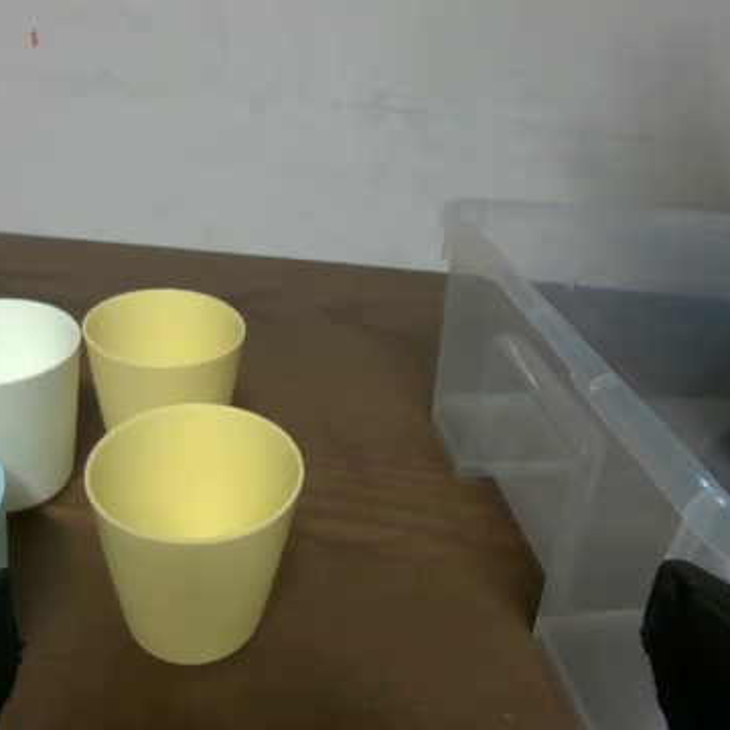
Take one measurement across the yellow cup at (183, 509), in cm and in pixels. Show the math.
True size ~ 9.7 cm
Endpoints: (144, 645), (214, 406)
Size in pixels = sqrt((214 - 144)**2 + (645 - 406)**2) = 249 px
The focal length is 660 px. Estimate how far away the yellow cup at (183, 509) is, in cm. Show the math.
Depth = focal length * true size / size in pixels = 660 * 9.7 / 249 = 25.7 cm
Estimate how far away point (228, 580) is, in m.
0.229
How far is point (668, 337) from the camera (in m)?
0.424
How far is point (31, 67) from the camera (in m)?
0.518
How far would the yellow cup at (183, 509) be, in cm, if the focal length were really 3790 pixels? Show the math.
Depth = focal length * true size / size in pixels = 3790 * 9.7 / 249 = 147.6 cm
